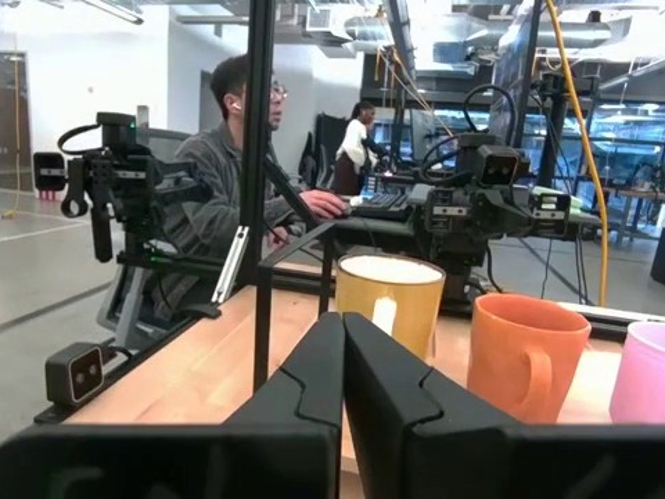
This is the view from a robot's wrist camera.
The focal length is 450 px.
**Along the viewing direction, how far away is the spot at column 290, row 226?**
around 0.9 m

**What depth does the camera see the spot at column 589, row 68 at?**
around 5.1 m

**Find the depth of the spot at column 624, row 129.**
around 5.3 m

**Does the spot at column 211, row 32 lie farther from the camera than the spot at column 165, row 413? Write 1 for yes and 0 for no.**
1

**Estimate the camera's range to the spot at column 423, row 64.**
around 5.1 m

